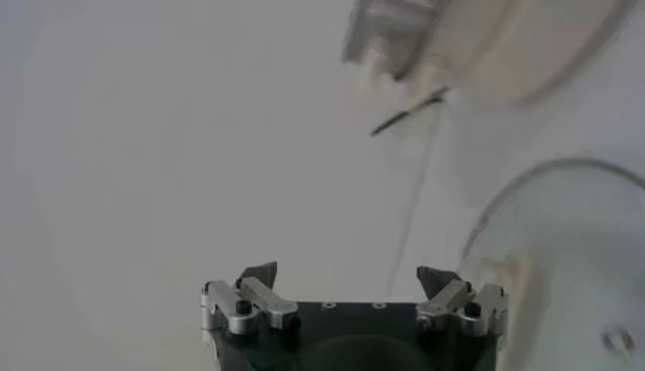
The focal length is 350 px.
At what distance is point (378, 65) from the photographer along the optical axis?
0.35 metres

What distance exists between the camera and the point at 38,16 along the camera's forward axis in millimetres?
615

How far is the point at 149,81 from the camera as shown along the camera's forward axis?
0.63 m

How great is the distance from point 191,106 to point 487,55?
50.3cm

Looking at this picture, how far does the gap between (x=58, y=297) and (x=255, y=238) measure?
0.36m

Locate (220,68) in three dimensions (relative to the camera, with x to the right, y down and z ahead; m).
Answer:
(-0.187, -0.215, 0.642)

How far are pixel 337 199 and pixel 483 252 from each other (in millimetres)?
311

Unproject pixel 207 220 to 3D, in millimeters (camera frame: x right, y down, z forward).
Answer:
(-212, 64, 645)

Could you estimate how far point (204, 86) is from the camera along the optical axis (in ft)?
2.10

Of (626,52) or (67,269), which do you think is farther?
(67,269)

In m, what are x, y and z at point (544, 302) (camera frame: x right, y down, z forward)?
(0.192, 0.102, 0.295)

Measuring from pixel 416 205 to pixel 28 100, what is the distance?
2.374 ft

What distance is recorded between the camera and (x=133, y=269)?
63.6 cm

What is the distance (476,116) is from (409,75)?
20.4 centimetres

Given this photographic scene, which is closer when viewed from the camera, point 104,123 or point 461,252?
point 461,252

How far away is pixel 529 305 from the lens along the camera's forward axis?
31.0 cm

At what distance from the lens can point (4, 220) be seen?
2.029ft

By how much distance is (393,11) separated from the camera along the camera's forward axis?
0.31 m

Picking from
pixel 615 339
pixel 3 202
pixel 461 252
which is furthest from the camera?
pixel 3 202

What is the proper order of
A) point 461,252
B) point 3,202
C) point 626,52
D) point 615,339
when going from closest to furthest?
point 615,339 → point 626,52 → point 461,252 → point 3,202

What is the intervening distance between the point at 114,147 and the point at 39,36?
23.0cm

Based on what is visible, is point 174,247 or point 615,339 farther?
point 174,247

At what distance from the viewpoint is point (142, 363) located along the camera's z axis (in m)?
0.64
